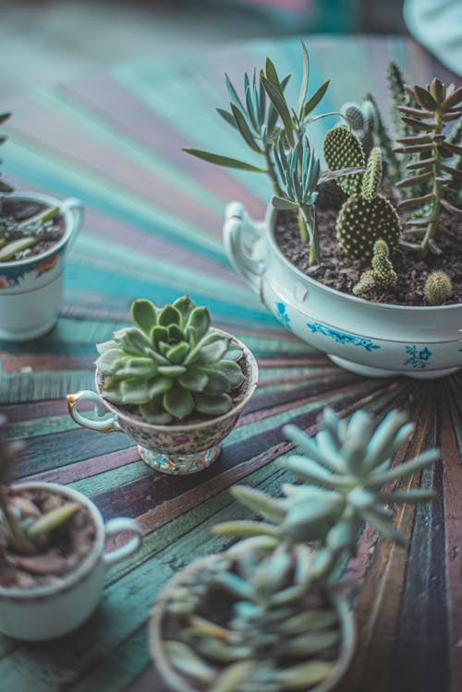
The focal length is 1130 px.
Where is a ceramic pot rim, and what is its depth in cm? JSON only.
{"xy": [193, 425], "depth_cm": 64.0}
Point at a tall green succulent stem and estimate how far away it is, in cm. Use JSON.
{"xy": [434, 191], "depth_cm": 73.3}
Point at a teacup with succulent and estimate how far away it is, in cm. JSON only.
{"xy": [171, 386], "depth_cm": 63.9}
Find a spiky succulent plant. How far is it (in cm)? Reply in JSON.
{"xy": [267, 117], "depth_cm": 75.0}
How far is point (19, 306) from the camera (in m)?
0.770
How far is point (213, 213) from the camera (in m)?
0.914
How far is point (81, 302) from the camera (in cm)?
82.7
